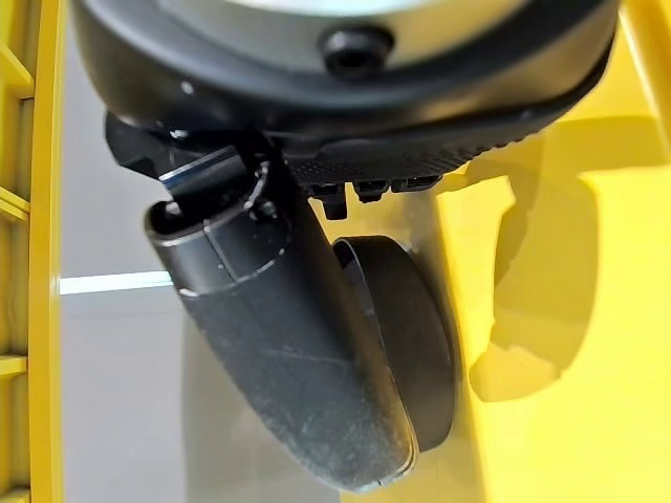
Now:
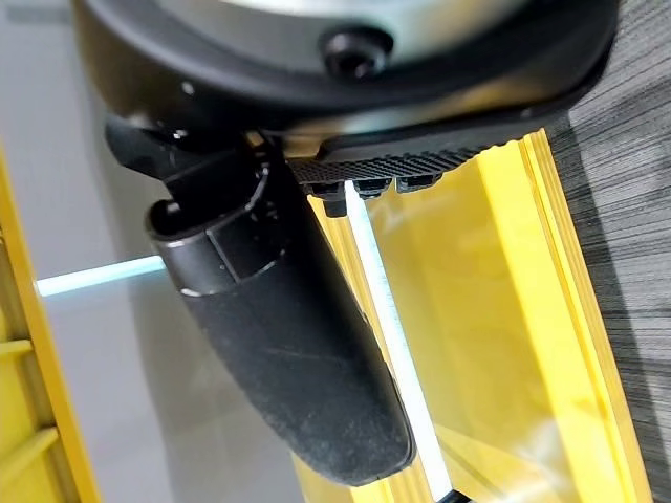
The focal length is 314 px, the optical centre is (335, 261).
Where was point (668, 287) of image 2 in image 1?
out of view
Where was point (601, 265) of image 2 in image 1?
out of view
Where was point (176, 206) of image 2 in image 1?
on the gripper
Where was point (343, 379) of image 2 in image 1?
on the gripper
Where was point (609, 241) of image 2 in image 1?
out of view
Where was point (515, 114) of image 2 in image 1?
on the gripper
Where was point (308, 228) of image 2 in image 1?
on the gripper
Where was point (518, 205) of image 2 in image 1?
out of view
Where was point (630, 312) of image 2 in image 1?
out of view
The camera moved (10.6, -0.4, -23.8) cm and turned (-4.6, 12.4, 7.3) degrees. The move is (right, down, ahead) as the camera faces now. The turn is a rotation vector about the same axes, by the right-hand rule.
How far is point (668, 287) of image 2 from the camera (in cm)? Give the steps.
In image 1: out of view, so can't triangulate
Depth by eye ≈ 53.8 cm
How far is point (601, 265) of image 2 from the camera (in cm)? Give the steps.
In image 1: out of view, so can't triangulate
Depth by eye ≈ 62.0 cm
